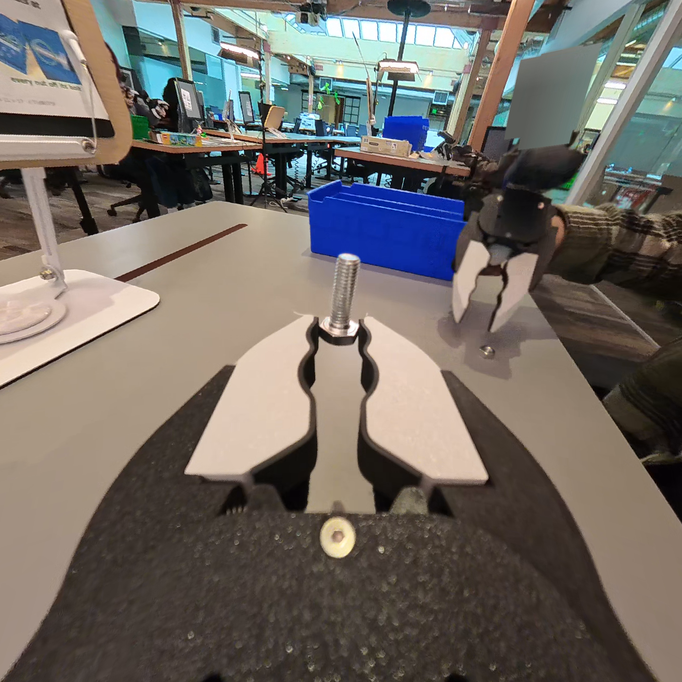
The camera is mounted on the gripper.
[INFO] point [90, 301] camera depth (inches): 13.0
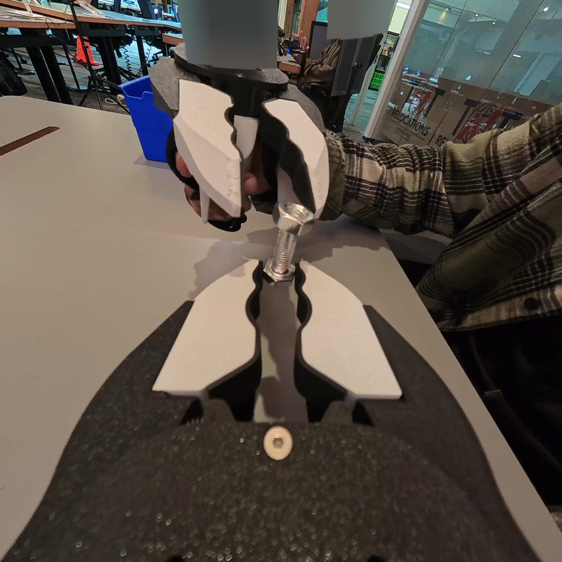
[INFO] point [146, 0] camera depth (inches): 164.8
